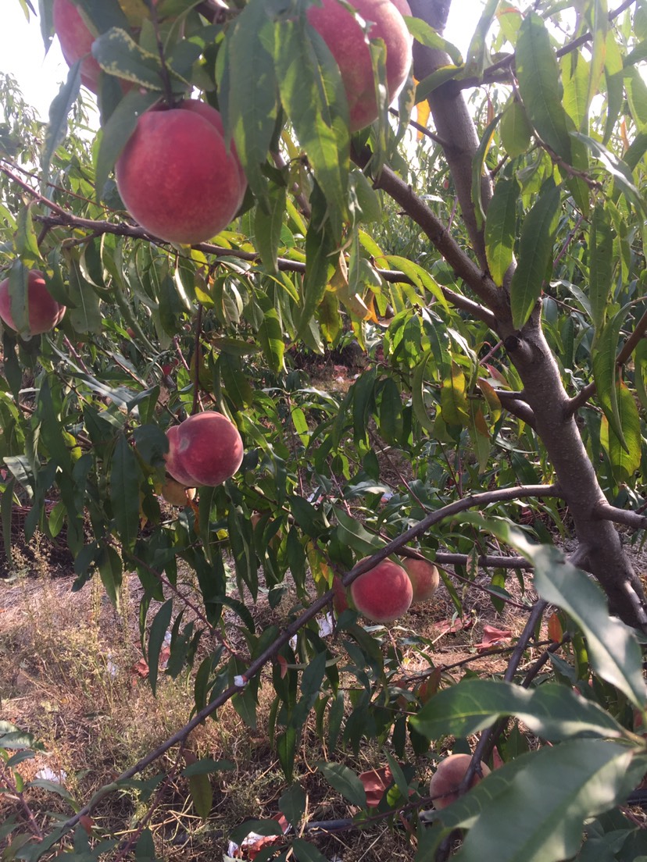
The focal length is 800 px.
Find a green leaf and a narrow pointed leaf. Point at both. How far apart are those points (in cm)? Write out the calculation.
Green leaf: at (516, 702), depth ≈ 39.8 cm
Narrow pointed leaf: at (534, 255), depth ≈ 65.9 cm
Gap across the image ≈ 29.2 cm
Depth gap = 65.9 - 39.8 = 26.1 cm
Total distance = √(gap across the image² + depth gap²) = √(29.2² + 26.1²) = 39.2 cm
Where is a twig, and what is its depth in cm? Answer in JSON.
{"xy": [306, 619], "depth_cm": 82.6}
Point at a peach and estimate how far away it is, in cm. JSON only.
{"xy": [181, 173], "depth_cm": 49.5}
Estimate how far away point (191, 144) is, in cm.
48.4
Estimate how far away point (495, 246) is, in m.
0.712
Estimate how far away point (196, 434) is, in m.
0.920
